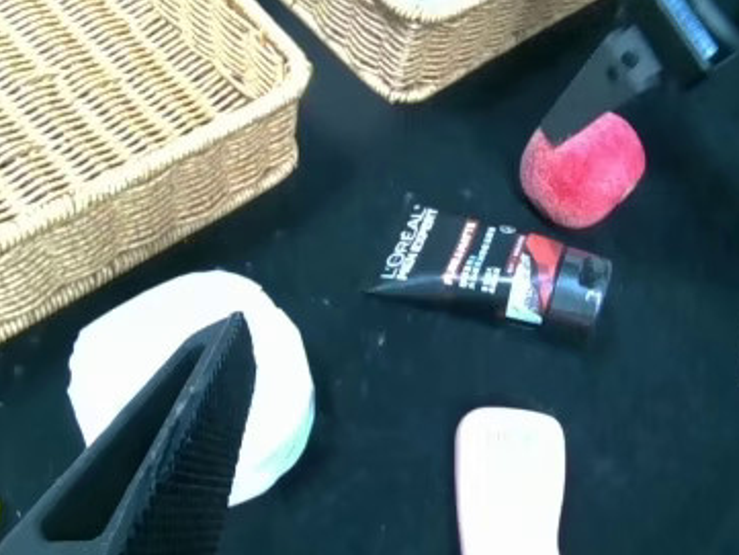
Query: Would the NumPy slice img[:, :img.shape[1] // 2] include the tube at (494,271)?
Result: no
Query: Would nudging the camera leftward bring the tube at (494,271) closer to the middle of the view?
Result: no
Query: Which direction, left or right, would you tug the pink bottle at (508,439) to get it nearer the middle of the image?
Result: left
